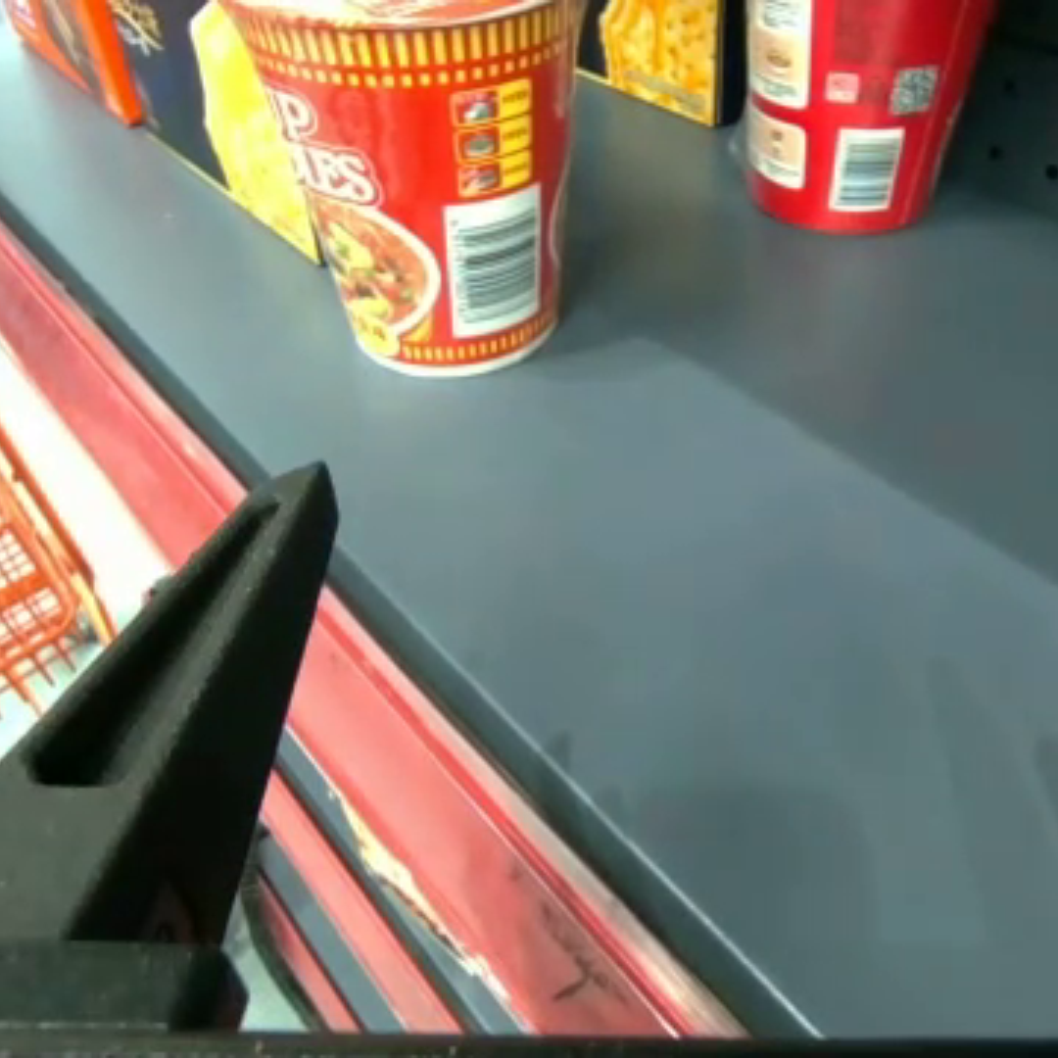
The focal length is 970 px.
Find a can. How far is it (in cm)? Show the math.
Location: (865, 63)
Endpoints: (747, 116), (956, 116)
Size in the image = 956 - 747 = 209 px
Physical size ~ 6.6 cm
Distance = focal length * physical size / size in the image = 970 * 6.6 / 209 = 30.6 cm
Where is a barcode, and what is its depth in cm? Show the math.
Location: (865, 145)
Endpoints: (861, 210), (872, 132)
Size in the image = sqrt((872 - 861)**2 + (210 - 132)**2) = 79 px
Physical size ~ 2.4 cm
Distance = focal length * physical size / size in the image = 970 * 2.4 / 79 = 29.5 cm
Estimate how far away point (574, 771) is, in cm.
17.8
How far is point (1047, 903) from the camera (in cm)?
15.7
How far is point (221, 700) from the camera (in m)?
0.086
